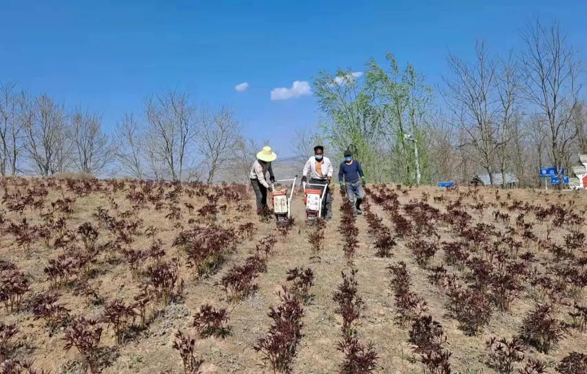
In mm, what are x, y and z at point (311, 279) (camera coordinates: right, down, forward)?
(242, 1225, 4578)

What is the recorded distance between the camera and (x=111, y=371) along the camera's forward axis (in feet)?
9.87

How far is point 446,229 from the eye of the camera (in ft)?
26.7

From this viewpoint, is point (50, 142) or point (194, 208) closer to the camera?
point (194, 208)

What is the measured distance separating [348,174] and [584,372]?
6512 mm

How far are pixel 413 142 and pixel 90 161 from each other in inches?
1238

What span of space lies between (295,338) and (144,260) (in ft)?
9.17

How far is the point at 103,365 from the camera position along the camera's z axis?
305 centimetres

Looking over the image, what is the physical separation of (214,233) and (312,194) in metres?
2.95

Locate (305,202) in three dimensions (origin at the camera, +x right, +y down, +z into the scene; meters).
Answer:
(0.30, 0.37, 8.32)

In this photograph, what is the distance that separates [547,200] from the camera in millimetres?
11766

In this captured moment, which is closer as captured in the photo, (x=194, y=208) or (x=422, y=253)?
(x=422, y=253)

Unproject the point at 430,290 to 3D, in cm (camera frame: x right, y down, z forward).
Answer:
(191, 144, 479)

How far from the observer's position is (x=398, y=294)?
163 inches

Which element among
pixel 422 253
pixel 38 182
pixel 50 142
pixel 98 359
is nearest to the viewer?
pixel 98 359

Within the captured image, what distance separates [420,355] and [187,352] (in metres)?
2.15

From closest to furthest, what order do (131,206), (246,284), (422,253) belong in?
(246,284), (422,253), (131,206)

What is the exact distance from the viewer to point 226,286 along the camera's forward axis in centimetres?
425

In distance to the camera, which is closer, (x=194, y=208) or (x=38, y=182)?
(x=194, y=208)

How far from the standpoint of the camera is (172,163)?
1321 inches

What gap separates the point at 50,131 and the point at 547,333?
124 ft

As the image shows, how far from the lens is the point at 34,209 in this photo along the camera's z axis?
320 inches

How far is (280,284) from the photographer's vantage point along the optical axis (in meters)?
4.91
